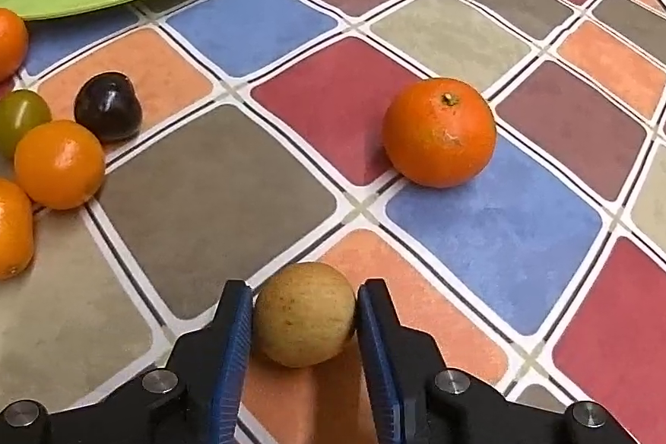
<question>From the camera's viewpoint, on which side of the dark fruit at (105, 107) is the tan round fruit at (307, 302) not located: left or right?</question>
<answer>Left.</answer>
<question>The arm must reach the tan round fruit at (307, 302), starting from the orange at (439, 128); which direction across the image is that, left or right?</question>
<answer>Left.</answer>
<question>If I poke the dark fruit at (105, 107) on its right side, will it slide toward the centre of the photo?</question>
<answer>No.</answer>
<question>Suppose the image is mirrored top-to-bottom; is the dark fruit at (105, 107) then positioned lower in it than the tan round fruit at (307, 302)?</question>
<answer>Yes.</answer>
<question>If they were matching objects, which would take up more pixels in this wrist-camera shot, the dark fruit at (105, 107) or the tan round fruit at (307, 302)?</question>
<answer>The tan round fruit.</answer>
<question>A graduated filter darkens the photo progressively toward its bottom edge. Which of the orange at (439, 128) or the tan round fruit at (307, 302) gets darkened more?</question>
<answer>The tan round fruit.</answer>
